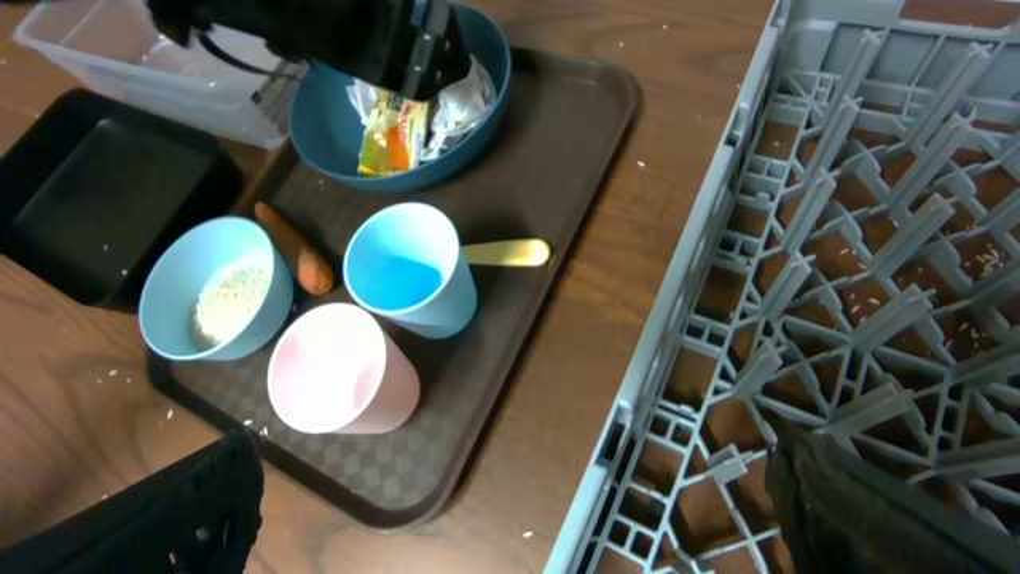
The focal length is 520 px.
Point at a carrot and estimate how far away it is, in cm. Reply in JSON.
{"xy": [309, 268], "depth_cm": 41.3}
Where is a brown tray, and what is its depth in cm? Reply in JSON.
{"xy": [521, 193], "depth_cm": 42.9}
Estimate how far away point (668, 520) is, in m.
0.296
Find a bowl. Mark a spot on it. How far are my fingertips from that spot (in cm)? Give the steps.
Where the fingertips would meet: pixel (503, 474), depth ~ 9.5 cm
Bowl: pixel (228, 244), depth ~ 43.3 cm
Forward = object depth - fingertip depth = 43.3 - 9.5 = 33.8 cm
Right of the fingertips ~ -23.2 cm
Down from the fingertips ~ -6.8 cm
Total distance = sqrt(forward**2 + right**2 + down**2) = sqrt(33.8**2 + (-23.2)**2 + (-6.8)**2) = 41.6 cm
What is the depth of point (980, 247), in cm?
32.6
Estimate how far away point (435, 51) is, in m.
0.347
